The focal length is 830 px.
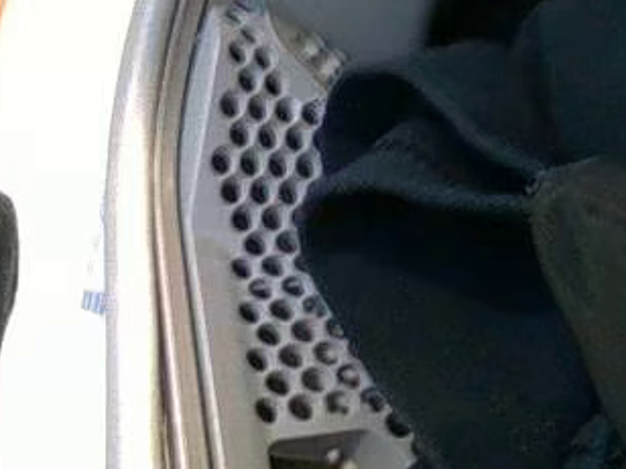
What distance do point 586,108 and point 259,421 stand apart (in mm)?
84

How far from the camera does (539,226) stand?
0.343 ft

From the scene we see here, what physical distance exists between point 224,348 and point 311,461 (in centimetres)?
2.9

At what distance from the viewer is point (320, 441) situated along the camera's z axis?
0.533 feet

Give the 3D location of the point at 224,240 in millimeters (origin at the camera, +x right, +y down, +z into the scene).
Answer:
(-20, 1, 186)

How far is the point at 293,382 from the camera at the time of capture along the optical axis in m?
0.17

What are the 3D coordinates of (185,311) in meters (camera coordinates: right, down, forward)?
(-0.027, 0.016, 0.171)

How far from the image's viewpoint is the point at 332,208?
0.16 metres

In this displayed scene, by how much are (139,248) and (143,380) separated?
0.107ft

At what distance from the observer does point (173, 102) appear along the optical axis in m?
0.20

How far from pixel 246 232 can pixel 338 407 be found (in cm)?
4.6

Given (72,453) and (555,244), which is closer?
(555,244)

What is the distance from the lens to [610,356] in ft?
0.30

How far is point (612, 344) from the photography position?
0.299 feet

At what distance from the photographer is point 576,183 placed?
0.10 m

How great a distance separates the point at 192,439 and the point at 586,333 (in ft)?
0.27

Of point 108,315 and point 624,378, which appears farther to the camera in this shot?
point 108,315

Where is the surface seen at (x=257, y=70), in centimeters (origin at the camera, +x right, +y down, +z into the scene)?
(-1.4, -4.1, 20.1)

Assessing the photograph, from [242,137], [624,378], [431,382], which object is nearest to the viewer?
[624,378]

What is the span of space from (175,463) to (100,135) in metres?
0.11

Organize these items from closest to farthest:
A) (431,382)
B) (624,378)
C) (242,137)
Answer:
(624,378) < (431,382) < (242,137)

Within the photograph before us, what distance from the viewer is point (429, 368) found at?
0.15 metres

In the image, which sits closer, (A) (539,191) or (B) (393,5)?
(A) (539,191)
